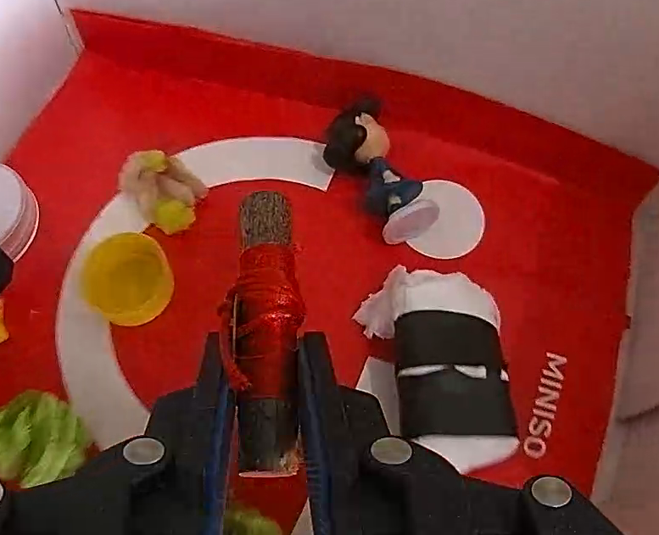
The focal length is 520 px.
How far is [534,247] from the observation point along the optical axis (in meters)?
0.16

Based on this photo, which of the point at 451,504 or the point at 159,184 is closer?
the point at 451,504

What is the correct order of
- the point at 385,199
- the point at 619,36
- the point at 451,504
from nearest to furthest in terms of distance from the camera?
the point at 451,504, the point at 619,36, the point at 385,199

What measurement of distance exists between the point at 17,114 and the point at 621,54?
24.4cm

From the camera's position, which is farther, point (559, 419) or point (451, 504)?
point (559, 419)

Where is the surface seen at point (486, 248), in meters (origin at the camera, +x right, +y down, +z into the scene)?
(0.050, -0.005, 0.162)

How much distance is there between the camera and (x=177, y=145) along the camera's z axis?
7.19 inches

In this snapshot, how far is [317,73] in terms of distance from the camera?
170mm

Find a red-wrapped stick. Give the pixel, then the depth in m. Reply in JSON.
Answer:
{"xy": [263, 319], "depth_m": 0.116}

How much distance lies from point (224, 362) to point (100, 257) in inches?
3.05

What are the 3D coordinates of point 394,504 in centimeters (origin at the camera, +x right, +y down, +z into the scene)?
(1.1, 3.7, 7.5)

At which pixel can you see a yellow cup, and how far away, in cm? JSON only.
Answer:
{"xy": [127, 279], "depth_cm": 15.9}

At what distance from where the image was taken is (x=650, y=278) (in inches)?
5.49

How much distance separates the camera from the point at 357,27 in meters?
0.15

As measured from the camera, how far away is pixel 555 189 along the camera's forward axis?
17.0 centimetres

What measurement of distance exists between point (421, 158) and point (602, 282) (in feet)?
0.25

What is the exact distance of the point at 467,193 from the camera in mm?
170

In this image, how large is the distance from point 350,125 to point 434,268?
0.180ft

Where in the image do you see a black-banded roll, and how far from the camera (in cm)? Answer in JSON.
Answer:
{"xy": [447, 363], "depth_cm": 12.9}

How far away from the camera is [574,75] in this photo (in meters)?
0.14
